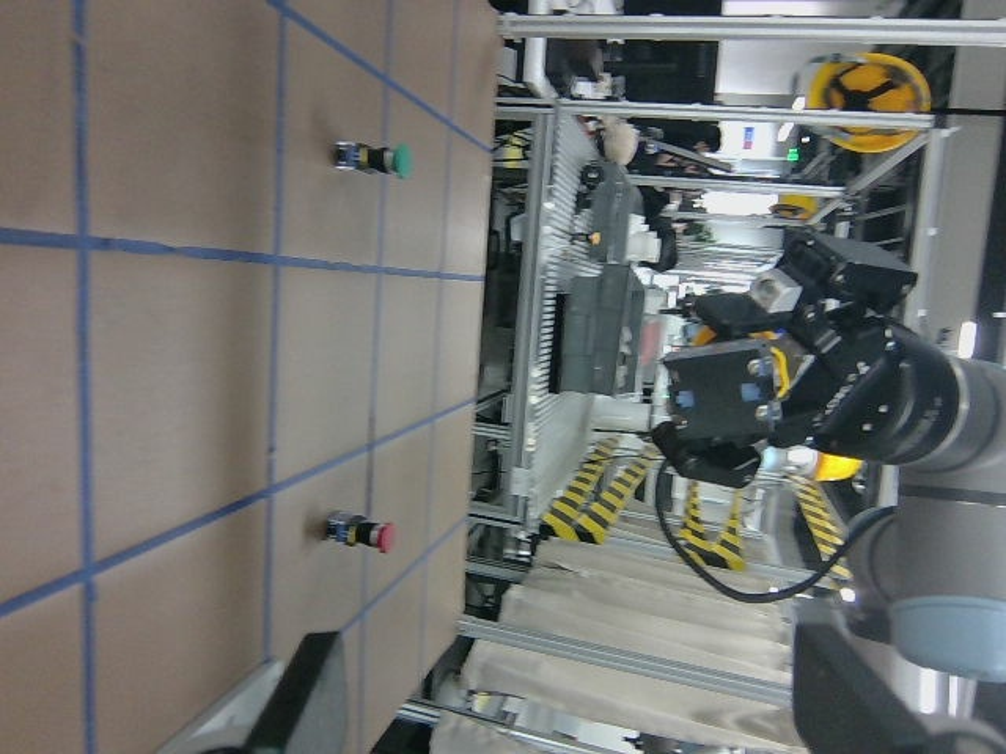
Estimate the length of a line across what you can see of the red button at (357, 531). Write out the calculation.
Real size: about 9.2 cm
Endpoints: (319, 523), (389, 538)
Size in the image = sqrt((389 - 319)^2 + (538 - 523)^2) = 72 px
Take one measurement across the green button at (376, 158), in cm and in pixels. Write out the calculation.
Real size: about 8.7 cm
Endpoints: (332, 156), (408, 161)
Size in the image = sqrt((408 - 332)^2 + (161 - 156)^2) = 76 px
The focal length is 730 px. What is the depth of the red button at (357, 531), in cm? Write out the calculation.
Distance = focal length * real size / size in the image = 730 * 9.2 / 72 = 93.3 cm
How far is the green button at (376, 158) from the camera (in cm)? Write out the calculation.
Distance = focal length * real size / size in the image = 730 * 8.7 / 76 = 83.6 cm
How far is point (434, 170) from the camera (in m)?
1.104
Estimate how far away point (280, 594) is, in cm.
82.2
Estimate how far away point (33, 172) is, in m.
0.459
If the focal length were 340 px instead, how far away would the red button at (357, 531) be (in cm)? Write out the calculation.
Distance = focal length * real size / size in the image = 340 * 9.2 / 72 = 43.4 cm
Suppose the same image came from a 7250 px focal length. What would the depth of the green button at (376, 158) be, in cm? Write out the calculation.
Distance = focal length * real size / size in the image = 7250 * 8.7 / 76 = 829.9 cm
